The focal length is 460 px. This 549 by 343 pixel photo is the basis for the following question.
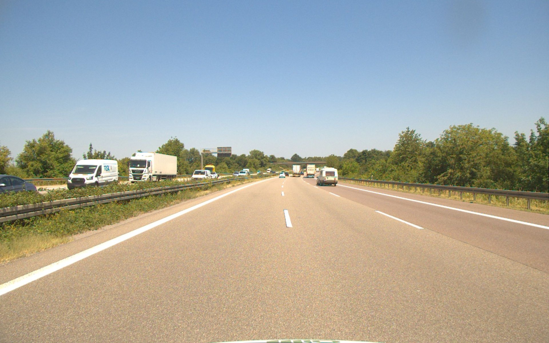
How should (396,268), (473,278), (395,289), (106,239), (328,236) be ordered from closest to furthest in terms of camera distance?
(395,289) → (473,278) → (396,268) → (106,239) → (328,236)

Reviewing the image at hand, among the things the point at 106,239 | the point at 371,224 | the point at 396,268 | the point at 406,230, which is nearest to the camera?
the point at 396,268

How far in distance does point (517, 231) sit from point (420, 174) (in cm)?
3719

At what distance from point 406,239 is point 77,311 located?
760 cm

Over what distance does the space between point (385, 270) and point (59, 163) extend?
58118 mm

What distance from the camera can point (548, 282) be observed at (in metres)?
6.66

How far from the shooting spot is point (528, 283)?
6571 millimetres

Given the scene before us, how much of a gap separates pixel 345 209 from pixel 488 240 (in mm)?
8924

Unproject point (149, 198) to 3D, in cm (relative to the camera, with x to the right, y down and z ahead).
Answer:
(-579, 128, 2070)

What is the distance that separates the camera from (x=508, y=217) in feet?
55.0

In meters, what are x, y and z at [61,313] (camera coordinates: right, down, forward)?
(-2.37, 1.50, 5.02)

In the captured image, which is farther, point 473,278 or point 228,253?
point 228,253

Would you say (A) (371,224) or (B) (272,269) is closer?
(B) (272,269)

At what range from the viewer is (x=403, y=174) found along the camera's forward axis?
59075mm

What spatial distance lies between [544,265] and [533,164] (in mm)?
23352

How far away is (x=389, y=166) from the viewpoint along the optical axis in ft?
249

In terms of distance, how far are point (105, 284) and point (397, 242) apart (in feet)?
21.2

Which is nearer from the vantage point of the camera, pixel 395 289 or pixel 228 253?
pixel 395 289

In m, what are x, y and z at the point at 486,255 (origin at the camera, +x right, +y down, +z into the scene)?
(3.94, 1.57, 8.77)

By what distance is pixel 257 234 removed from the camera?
11.4 metres

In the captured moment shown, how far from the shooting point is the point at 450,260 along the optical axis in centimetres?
826

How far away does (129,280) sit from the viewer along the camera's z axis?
21.3 ft

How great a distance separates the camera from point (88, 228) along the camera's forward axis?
1243cm
